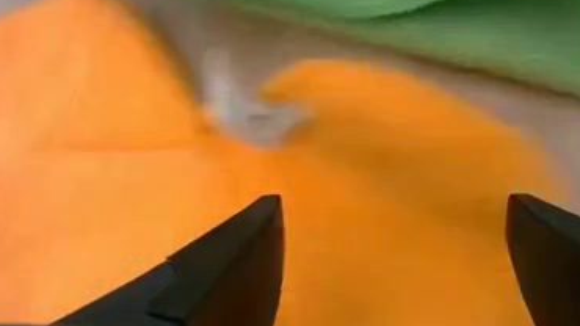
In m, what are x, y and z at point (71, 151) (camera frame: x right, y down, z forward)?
(-0.070, -0.004, 0.174)

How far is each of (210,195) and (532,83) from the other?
10.1 cm

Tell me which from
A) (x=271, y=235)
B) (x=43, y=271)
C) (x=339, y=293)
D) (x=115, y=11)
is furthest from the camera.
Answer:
(x=115, y=11)

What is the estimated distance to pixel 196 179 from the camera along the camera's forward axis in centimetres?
15.7

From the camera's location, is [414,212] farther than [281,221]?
Yes

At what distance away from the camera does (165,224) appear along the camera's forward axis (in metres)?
0.156

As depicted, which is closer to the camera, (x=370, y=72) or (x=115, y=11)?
(x=370, y=72)

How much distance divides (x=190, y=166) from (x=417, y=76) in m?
0.075

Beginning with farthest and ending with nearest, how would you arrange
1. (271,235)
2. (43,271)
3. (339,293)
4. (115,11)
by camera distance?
(115,11) → (43,271) → (339,293) → (271,235)

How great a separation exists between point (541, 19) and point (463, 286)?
8.0 centimetres

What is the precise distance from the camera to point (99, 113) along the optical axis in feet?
0.571

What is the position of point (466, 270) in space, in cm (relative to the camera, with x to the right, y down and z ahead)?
(4.6, 2.8, 13.0)

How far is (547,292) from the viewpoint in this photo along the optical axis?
8.4 cm

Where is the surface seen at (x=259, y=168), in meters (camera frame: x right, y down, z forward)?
(-0.009, 0.001, 0.152)

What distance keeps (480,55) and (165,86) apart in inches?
3.95

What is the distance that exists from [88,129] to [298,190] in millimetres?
76

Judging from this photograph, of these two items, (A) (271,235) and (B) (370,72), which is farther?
(B) (370,72)

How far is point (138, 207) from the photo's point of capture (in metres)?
0.160

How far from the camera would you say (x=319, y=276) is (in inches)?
5.40

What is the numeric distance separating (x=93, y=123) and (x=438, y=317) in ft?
0.405

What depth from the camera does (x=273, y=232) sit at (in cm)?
9.8

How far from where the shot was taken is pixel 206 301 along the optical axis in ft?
0.223

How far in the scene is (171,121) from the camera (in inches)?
6.54
